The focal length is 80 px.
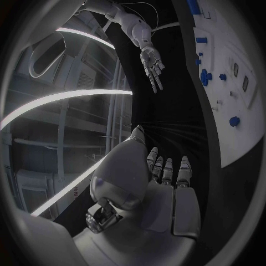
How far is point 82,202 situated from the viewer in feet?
1.612

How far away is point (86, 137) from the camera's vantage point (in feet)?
6.416

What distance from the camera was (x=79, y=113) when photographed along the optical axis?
5.864 feet

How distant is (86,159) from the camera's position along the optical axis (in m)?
1.975

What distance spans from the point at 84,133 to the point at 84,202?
5.883ft

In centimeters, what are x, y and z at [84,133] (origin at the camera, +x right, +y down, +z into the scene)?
(-142.6, 0.9, 191.1)

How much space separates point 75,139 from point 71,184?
43.25 inches

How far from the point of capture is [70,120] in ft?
4.926

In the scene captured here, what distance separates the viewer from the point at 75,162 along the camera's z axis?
1.704 m

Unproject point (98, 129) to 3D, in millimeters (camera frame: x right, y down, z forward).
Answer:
(-1078, -99, 2177)

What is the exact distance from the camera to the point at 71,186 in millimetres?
914

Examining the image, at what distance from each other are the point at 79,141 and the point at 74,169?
0.671 m

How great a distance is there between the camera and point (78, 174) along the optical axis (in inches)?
67.62

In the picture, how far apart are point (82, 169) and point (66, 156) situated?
0.551 m

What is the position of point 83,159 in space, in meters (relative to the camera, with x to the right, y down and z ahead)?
(-1.505, 0.620, 1.880)

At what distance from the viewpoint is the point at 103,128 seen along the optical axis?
2.316 m
